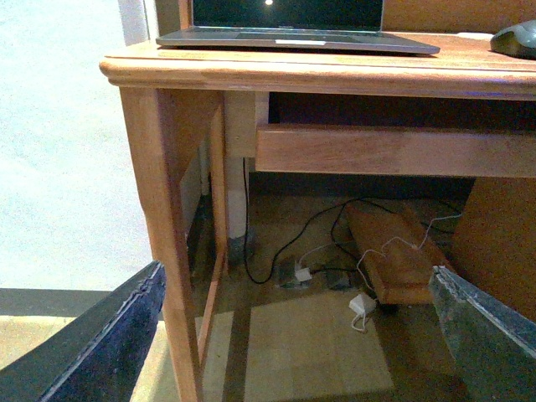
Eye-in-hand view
| sideways offset of the mouse from fingertips (m) | 0.269 right |
| the mouse vertical offset from gripper line, end-effector frame (m) | 0.043 up |
| depth at the mouse (m) | 0.372 |
